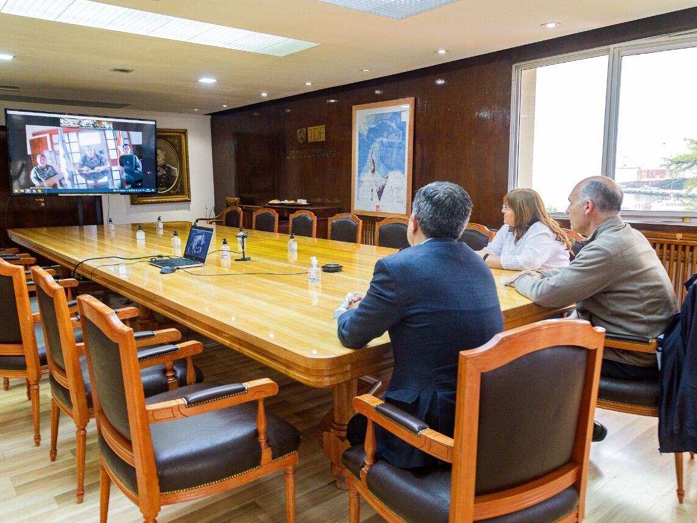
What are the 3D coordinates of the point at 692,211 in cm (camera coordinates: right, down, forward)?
(266, -38, 395)

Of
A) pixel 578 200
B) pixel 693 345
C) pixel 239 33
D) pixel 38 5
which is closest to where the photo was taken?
pixel 693 345

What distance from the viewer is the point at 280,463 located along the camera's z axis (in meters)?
1.64

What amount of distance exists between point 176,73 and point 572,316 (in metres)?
5.07

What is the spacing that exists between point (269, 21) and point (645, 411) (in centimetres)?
349

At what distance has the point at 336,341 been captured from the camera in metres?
1.66

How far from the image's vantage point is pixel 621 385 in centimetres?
203

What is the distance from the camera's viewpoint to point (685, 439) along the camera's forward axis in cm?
185

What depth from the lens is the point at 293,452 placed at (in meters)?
1.67

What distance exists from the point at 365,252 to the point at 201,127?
7250 millimetres

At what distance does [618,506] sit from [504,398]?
1.31 metres

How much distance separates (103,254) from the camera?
3.67 meters

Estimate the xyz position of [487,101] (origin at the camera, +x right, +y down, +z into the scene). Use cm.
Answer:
(138, -159, 510)

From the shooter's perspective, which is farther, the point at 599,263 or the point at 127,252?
the point at 127,252

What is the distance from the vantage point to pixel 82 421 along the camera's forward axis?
1.98m

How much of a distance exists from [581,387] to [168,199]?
9.23m

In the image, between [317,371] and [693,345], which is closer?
[317,371]

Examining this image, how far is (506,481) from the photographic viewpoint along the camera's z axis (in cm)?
123

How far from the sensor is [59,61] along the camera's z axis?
17.3ft

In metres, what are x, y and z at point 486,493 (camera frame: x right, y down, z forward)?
(0.33, 0.55, 1.21)

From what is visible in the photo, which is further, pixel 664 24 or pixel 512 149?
pixel 512 149

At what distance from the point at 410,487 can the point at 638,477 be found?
1441mm

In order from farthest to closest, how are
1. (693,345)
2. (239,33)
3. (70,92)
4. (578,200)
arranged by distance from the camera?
(70,92) → (239,33) → (578,200) → (693,345)
